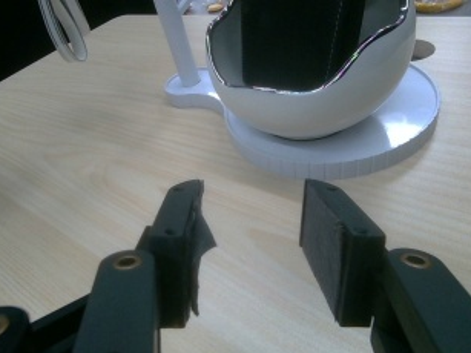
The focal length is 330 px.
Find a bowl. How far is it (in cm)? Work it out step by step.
Pixel: (299, 92)
Edge pixels: (209, 69), (405, 69)
Apparent size = 405 - 209 = 196 px
Physical size ≈ 12.2 cm
Depth = focal length × physical size / apparent size = 330 × 12.2 / 196 = 20.5 cm
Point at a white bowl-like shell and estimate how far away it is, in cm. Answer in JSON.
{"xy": [290, 114], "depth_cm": 20.4}
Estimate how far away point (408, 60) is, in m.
0.205
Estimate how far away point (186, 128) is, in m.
0.315
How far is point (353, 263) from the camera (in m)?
0.073
